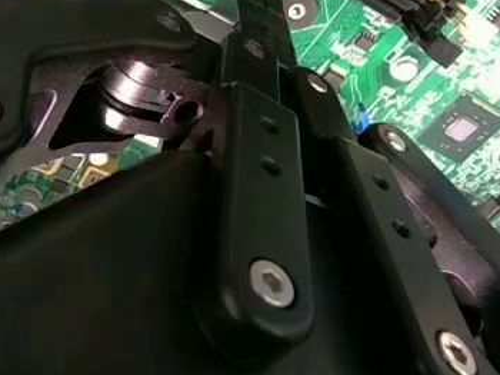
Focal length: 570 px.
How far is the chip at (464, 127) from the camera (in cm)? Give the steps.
True size ≈ 2.2 cm
Edges: (440, 152), (488, 104)
Size in the image = √((488 − 440)² + (152 − 104)²) = 68 px
Depth = focal length × true size / size in the image = 570 × 2.2 / 68 = 18.4 cm
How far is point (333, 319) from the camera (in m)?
0.080
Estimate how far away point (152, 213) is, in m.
0.080
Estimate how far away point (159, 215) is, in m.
0.080
